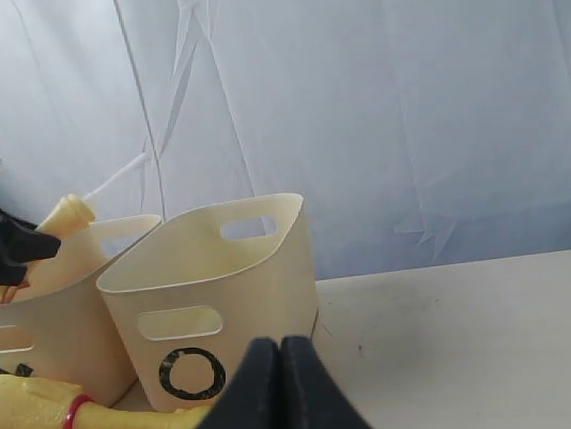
In gripper-forward terms, how far away is the small rubber chicken @ (6, 419) from the tips? A rough figure will do. Reply in plain English. The forward distance from the fingertips along the approach axis to the small rubber chicken @ (6, 419) is 11 inches.
Find the left/right offset of the small rubber chicken @ (6, 419) relative to the tips of the gripper. A rough figure will do. Reply in plain English. Seen from the wrist camera, the small rubber chicken @ (6, 419) is offset from the fingertips by 9 inches to the left.
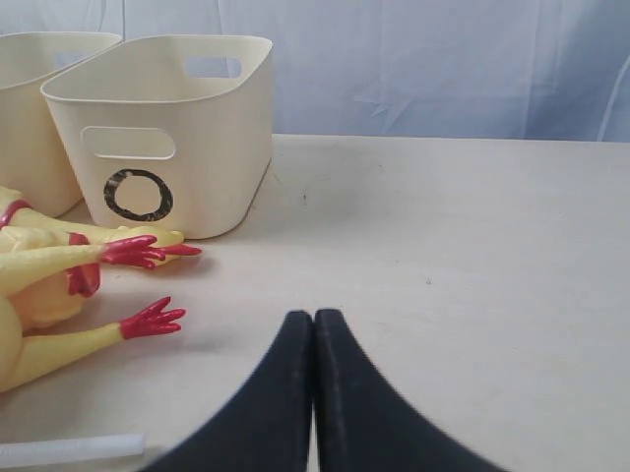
In gripper-forward terms, how far away is the white tube @ (69, 452) from the tips? A rough figure will do. Reply in plain English. The forward distance from the fingertips along the approach axis to the white tube @ (69, 452) is 5 inches.
Find the left/right offset of the small rubber chicken @ (49, 265) relative to the tips of the gripper. A rough figure will do. Reply in plain English. Seen from the wrist camera, the small rubber chicken @ (49, 265) is offset from the fingertips by 7 inches to the left.
